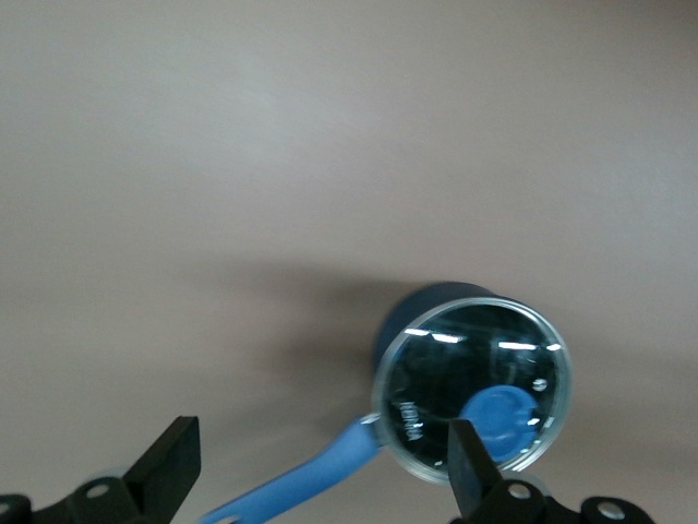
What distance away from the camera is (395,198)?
1.342 feet

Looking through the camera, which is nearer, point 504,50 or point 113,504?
point 113,504

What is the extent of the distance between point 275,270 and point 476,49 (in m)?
0.279

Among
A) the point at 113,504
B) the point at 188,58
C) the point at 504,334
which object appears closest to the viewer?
the point at 113,504

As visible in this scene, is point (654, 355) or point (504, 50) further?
point (654, 355)

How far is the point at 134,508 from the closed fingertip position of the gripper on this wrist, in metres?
0.079

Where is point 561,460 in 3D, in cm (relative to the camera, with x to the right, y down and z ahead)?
(24.0, 22.2, 48.2)

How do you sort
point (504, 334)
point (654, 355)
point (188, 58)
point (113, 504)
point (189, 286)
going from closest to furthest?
point (113, 504), point (504, 334), point (188, 58), point (189, 286), point (654, 355)

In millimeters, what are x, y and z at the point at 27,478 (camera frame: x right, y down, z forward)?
(-336, 219, 436)

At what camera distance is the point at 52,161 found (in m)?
0.377

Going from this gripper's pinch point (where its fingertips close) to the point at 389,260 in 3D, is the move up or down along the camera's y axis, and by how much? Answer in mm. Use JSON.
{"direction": "up", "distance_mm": 69}

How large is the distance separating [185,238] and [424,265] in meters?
0.234

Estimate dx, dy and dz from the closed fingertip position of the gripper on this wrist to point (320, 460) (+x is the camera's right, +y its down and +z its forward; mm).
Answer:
(-17, 100, 190)

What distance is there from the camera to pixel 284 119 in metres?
0.386

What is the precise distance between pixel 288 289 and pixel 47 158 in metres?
0.246

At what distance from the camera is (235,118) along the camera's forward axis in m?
0.383

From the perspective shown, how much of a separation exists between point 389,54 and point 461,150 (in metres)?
0.110

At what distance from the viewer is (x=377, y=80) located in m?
0.386

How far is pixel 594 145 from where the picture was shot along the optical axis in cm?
41.4

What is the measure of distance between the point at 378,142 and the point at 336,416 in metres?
0.285

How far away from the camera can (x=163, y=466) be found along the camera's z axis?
12.1cm

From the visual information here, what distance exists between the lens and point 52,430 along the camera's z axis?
0.428 m

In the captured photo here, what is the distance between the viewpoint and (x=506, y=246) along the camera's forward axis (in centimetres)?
42.8

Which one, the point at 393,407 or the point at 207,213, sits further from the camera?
the point at 207,213

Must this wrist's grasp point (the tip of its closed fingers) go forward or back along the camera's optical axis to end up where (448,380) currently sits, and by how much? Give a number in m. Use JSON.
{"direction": "forward", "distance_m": 0.186}

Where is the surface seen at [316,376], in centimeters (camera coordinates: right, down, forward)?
(-3.7, 11.4, 44.0)

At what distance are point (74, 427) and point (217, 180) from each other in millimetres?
294
